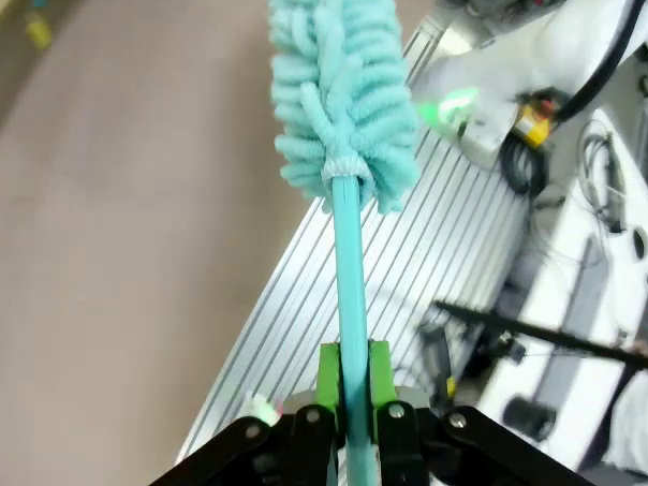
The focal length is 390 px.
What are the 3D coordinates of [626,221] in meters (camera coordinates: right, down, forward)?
(0.818, -0.064, 0.833)

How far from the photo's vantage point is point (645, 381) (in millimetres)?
992

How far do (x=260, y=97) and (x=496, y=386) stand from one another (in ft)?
2.190

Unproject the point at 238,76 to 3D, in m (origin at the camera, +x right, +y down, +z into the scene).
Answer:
(-0.110, -0.213, 0.462)

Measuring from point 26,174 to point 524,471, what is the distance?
1.752 feet

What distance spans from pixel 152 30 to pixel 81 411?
504mm

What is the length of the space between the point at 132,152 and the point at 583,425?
3.979ft

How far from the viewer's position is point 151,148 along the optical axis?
1.421ft

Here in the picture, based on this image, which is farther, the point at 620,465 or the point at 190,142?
the point at 620,465

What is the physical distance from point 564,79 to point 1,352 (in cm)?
82.0

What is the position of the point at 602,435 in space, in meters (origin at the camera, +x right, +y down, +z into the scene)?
(0.942, 0.645, 0.961)

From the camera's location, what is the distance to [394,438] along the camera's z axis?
0.295 feet

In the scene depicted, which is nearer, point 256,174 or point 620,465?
point 256,174

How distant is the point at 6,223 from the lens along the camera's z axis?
37.1 centimetres

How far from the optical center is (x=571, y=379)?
2.577 feet

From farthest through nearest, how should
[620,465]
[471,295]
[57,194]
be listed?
[620,465], [471,295], [57,194]

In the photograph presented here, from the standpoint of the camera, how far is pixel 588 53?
356mm

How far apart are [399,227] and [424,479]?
66.0cm

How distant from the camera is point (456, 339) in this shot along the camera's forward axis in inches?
30.09

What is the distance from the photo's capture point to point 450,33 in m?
0.727

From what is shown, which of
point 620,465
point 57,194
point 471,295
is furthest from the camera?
point 620,465

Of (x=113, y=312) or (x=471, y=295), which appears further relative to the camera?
(x=471, y=295)

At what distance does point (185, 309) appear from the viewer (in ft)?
1.507
